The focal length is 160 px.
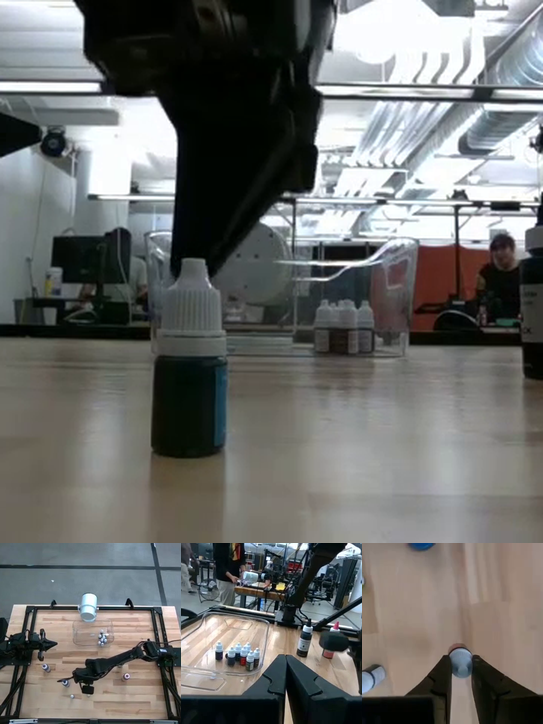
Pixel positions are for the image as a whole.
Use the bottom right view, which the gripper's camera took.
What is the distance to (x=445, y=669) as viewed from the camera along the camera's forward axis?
0.081 metres

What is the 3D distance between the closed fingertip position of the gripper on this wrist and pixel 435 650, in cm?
5.9

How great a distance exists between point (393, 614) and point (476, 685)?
11.5cm

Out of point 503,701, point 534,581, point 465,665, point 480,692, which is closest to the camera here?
point 503,701

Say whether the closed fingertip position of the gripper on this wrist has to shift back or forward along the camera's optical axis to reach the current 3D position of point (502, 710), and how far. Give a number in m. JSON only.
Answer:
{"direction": "back", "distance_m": 0.053}

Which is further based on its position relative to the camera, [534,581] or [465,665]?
[534,581]

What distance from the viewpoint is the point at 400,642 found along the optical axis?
0.164m

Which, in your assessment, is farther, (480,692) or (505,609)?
(505,609)

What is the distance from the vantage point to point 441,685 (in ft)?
0.217

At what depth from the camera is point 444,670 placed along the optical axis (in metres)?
0.081

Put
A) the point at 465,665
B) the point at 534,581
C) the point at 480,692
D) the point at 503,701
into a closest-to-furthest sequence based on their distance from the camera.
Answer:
1. the point at 503,701
2. the point at 480,692
3. the point at 465,665
4. the point at 534,581

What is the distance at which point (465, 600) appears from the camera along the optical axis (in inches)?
6.27

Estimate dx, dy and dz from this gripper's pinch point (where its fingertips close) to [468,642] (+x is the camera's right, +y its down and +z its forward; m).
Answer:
(0.009, -0.010, 0.052)

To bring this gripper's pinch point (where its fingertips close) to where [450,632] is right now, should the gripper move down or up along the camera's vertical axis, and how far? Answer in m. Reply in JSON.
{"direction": "up", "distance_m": 0.020}

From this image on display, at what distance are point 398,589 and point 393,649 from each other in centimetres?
6.1

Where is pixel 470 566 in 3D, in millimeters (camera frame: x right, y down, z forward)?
(17, -64, 157)

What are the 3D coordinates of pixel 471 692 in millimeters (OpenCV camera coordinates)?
(19, 60, 165)

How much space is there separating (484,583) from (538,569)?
0.051m

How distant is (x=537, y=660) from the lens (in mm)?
160

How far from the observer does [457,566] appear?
15.8cm

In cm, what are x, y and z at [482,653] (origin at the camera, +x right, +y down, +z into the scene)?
(3.0, 2.0, 16.2)

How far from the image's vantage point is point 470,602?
6.27 inches

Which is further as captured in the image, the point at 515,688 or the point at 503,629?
the point at 503,629

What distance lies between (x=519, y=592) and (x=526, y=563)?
0.090 ft

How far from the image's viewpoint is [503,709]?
0.184ft

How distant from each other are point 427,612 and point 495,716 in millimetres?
119
